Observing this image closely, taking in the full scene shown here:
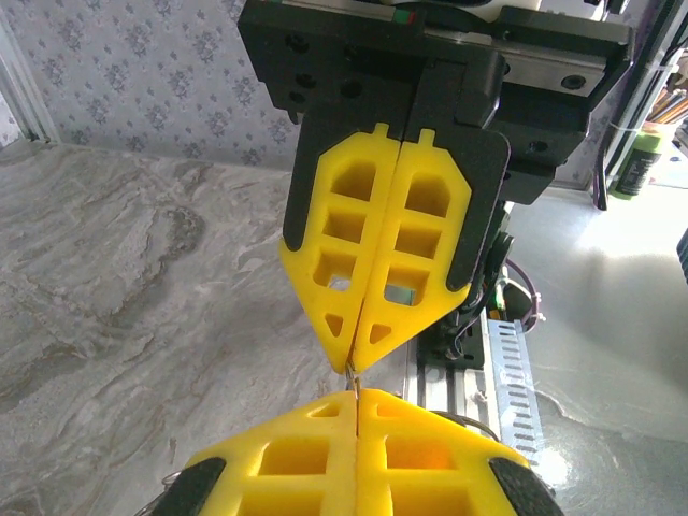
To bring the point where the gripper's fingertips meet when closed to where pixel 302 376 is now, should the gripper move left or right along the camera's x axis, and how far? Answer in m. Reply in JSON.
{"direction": "left", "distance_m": 0.048}

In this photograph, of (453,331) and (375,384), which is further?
(453,331)

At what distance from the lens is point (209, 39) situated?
0.665 m

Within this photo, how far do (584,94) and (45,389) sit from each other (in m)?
0.480

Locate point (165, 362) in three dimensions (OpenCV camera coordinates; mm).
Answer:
(-186, 105, 424)

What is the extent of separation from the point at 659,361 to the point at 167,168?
28.82 inches

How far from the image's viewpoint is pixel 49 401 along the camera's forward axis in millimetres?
386

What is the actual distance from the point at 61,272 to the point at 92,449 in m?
0.248

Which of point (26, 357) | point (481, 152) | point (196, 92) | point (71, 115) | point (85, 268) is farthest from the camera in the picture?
point (71, 115)

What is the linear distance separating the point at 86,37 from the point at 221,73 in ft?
0.757

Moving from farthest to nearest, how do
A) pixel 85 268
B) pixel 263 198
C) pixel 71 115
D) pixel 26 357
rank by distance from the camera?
pixel 71 115
pixel 263 198
pixel 85 268
pixel 26 357

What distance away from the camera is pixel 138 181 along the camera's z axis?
663 millimetres

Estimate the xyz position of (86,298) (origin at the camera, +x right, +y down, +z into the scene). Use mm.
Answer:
(-302, 45, 480)

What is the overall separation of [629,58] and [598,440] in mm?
390

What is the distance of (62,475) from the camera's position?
0.340 m

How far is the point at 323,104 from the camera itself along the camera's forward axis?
11.0 centimetres

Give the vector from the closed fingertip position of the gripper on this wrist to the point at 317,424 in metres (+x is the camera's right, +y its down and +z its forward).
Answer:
(-0.007, -0.006, -0.018)

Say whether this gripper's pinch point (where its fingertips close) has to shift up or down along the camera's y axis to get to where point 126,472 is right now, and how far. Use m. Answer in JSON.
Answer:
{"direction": "down", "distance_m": 0.142}

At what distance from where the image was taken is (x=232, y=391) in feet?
1.327

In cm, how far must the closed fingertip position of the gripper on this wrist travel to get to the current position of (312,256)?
4.2

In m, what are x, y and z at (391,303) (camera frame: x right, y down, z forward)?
(0.011, 0.012, 0.110)

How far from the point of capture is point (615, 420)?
401 mm

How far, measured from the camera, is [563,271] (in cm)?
55.5

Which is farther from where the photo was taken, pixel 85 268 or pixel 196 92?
pixel 196 92

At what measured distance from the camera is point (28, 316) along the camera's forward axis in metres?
0.456

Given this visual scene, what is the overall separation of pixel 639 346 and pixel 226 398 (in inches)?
17.66

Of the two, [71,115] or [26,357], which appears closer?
[26,357]
